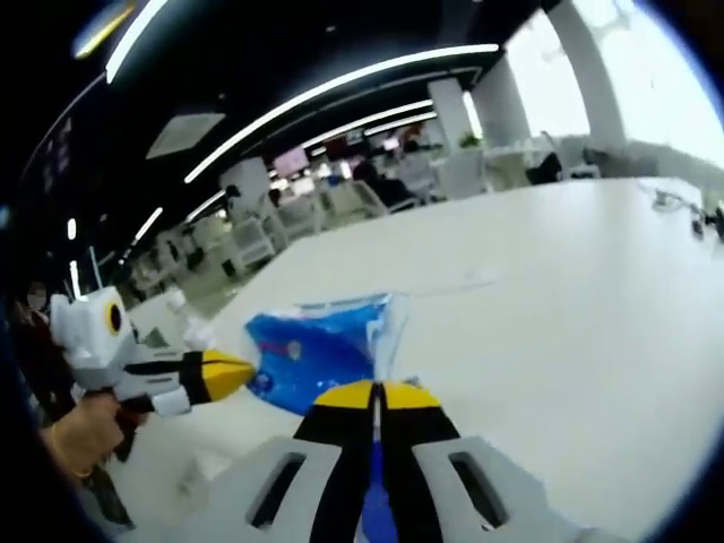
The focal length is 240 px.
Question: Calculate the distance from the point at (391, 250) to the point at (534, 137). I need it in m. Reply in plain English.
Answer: The distance separating the point at (391, 250) and the point at (534, 137) is roughly 3.763 meters.

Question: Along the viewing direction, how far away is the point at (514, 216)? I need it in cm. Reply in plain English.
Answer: Seen from the camera, the point at (514, 216) lies at a depth of 55.0 centimeters.

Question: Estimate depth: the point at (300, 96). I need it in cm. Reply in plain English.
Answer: From the viewpoint of this photo, the point at (300, 96) is 298.4 centimeters away.

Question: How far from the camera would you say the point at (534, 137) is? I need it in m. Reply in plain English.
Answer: From the lens, the point at (534, 137) is about 2.602 meters away.

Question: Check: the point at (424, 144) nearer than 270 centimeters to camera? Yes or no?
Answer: no

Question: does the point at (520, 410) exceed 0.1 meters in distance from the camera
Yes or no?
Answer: yes

